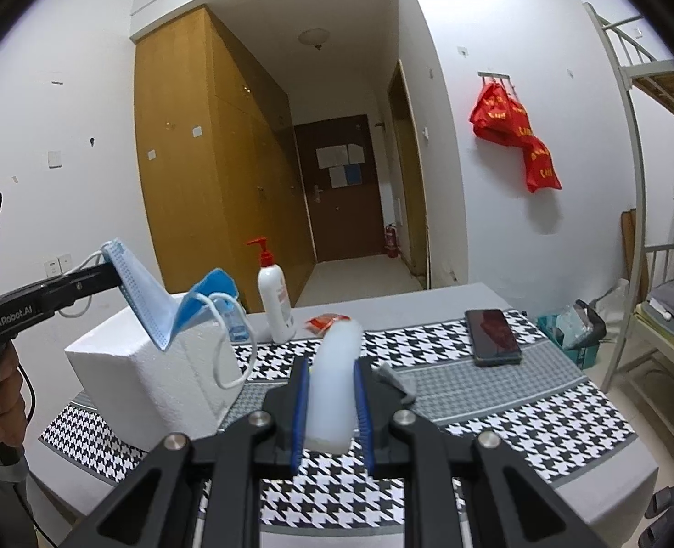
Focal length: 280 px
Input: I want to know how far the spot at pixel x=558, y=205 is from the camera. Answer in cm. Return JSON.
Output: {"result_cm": 121.0}
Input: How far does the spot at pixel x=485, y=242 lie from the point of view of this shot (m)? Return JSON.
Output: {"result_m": 1.321}
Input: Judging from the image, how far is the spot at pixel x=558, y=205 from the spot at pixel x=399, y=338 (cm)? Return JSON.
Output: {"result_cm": 147.6}
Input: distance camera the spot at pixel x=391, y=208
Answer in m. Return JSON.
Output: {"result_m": 3.865}
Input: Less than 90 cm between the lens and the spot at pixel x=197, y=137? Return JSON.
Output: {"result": false}
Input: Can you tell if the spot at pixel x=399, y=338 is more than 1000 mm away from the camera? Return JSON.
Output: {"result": false}
